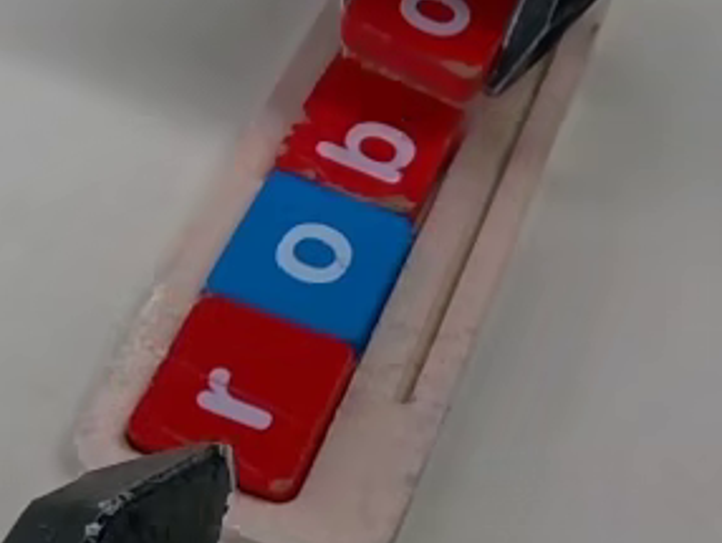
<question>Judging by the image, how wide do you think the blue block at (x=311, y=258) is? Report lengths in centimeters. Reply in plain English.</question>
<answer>Edge to edge, the blue block at (x=311, y=258) spans 3.2 centimeters.</answer>
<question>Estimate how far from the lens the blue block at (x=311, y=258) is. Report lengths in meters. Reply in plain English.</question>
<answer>The depth of the blue block at (x=311, y=258) is 0.191 meters.</answer>
